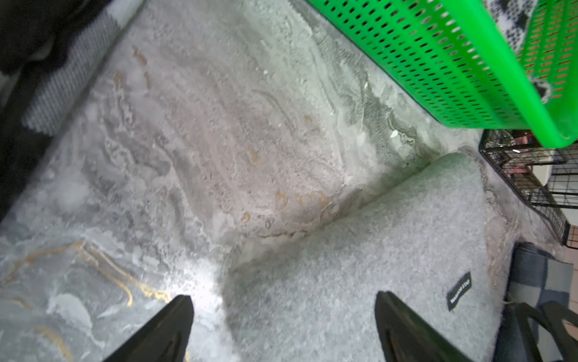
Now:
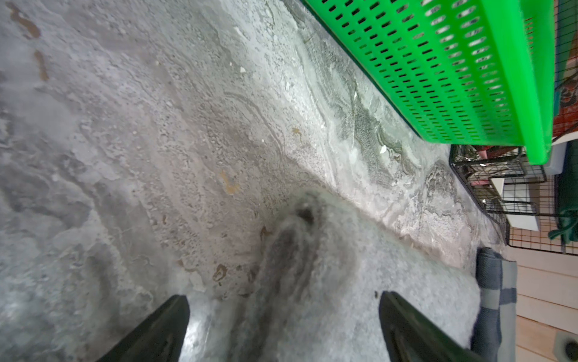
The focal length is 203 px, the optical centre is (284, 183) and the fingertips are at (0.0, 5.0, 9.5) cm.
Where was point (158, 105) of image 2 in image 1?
[208, 101]
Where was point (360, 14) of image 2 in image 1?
[362, 18]
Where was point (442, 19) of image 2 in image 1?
[429, 19]
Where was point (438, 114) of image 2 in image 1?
[448, 100]
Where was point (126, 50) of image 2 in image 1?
[190, 66]
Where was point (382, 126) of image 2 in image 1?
[394, 112]
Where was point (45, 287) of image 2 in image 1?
[149, 207]
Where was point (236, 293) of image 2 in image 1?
[256, 234]
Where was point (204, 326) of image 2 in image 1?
[234, 251]
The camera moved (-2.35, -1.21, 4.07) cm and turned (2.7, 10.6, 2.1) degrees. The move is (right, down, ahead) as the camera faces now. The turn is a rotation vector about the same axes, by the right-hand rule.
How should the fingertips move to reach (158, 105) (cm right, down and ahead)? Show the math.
Match in image 1: (208, 101)
Lens distortion: small
With the camera's turn undone = (208, 101) rotated by (-2.7, -10.6, -2.1) degrees = (160, 109)
Disparity in y = 109 - 105 = 4 px, too small to triangulate
Estimated depth ≈ 9.9 cm
Right of the camera ≈ -6.2 cm
Down from the camera ≈ -3.6 cm
From the fingertips = (right, down, depth) - fingertips = (-6.2, -3.6, 9.9) - (0.0, 5.0, 9.5) = (-6.2, -8.6, 0.4) cm
Between the fingers? no
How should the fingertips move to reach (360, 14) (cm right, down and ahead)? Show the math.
Match in image 1: (362, 18)
Lens distortion: small
With the camera's turn undone = (362, 18) rotated by (-2.7, -10.6, -2.1) degrees = (314, 39)
Disparity in x = 314 - 360 = -46 px
Pixels from centre = 314 - 284 = 30 px
Depth = (focal length * move right - pixels from centre * move ahead) / disparity = (203 * (-2.35) - 30 * 4.07) / (-46) = (-477.05 - 122.1) / (-46) = -599.15 / (-46) = 13.0 cm
Right of the camera ≈ 4.9 cm
Down from the camera ≈ -10.2 cm
From the fingertips = (right, down, depth) - fingertips = (4.9, -10.2, 13.0) - (0.0, 5.0, 9.5) = (4.9, -15.2, 3.5) cm
Between the fingers? no
